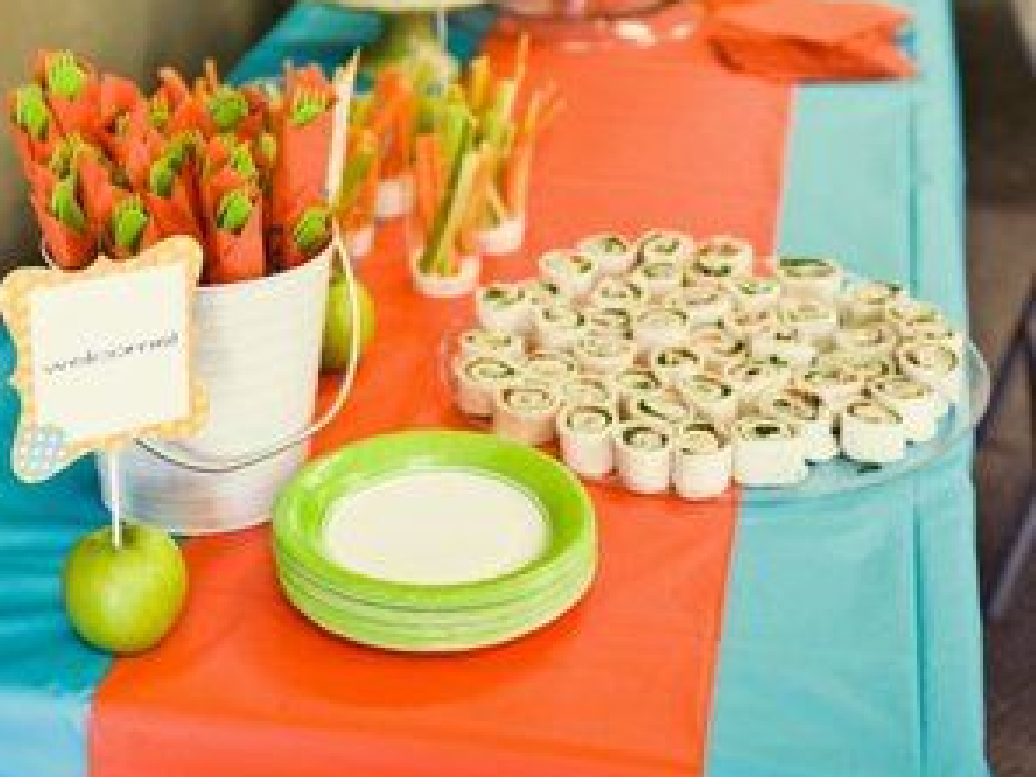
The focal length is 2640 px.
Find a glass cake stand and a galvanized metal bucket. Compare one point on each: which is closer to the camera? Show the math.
Glass cake stand: pixel (411, 5), depth ≈ 256.7 cm
Galvanized metal bucket: pixel (243, 404), depth ≈ 191.6 cm
Comparison: 191.6 < 256.7
Answer: galvanized metal bucket
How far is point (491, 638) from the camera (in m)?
1.818
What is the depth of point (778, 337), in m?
2.091
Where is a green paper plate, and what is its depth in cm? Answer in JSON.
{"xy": [435, 523], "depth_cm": 191.9}
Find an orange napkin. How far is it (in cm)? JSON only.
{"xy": [810, 36], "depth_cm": 280.6}
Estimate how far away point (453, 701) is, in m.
1.782
